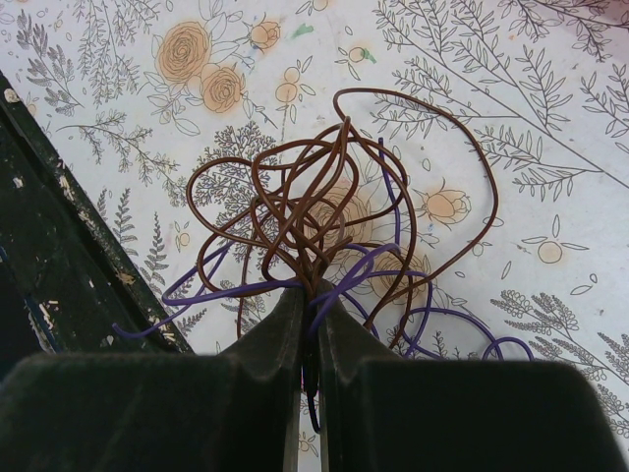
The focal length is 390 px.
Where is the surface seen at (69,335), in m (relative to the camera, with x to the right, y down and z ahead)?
(-0.167, 0.065, 0.260)

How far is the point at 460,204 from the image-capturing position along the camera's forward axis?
0.574 feet

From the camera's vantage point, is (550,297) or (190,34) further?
(190,34)

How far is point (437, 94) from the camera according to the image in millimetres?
182

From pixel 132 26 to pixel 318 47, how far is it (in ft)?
0.455

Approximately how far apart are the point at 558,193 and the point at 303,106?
12.9 centimetres

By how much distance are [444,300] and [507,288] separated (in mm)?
27

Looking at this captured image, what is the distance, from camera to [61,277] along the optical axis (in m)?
0.266

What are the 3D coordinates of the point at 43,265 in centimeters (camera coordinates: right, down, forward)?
(-19.3, 1.8, 27.2)

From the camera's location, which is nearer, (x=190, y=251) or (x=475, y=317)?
(x=475, y=317)

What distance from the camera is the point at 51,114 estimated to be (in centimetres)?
27.5

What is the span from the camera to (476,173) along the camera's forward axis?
0.570ft

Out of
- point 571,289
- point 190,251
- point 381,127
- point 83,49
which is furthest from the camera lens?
point 83,49

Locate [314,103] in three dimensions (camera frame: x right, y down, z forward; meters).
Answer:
(0.000, -0.072, 0.204)

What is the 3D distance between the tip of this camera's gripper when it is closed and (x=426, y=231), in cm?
6.5

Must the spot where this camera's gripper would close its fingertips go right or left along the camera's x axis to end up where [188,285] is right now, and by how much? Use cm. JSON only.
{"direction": "left", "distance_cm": 7.2}

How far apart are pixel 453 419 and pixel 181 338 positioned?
0.220 meters

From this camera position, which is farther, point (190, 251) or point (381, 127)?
point (190, 251)

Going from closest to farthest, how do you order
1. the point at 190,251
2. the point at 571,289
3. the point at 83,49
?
1. the point at 571,289
2. the point at 190,251
3. the point at 83,49

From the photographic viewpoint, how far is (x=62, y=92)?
273 millimetres

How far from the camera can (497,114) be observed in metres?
0.172

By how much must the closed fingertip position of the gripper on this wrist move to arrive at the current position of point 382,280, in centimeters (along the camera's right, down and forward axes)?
(3.4, 0.0, 3.6)

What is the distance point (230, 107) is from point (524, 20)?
0.153 meters

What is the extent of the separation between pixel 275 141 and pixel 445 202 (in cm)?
9.5

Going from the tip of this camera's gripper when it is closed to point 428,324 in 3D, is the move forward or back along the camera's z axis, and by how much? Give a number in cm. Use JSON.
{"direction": "forward", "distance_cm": 2.7}

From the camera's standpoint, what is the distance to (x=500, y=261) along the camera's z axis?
0.168m

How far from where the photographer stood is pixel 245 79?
0.722ft
